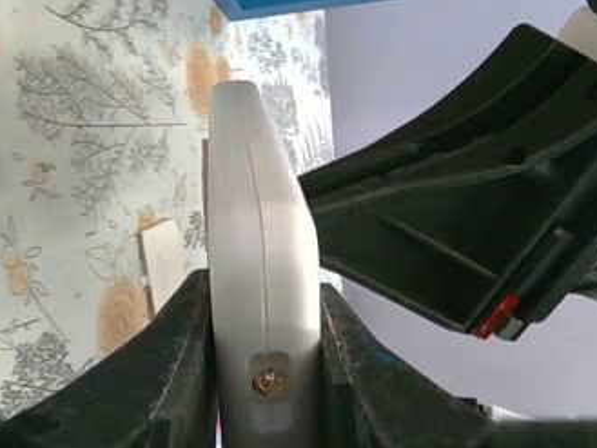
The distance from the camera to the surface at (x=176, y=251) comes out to 386 millimetres.
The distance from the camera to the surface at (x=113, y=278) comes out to 324 millimetres.
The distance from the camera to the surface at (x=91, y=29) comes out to 313 millimetres.
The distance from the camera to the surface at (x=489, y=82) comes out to 250 millimetres.
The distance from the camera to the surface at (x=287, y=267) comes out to 109 millimetres.
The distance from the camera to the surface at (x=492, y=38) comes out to 789 millimetres.
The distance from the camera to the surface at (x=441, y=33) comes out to 802 millimetres.
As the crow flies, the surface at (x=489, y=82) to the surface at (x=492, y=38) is 580 millimetres.
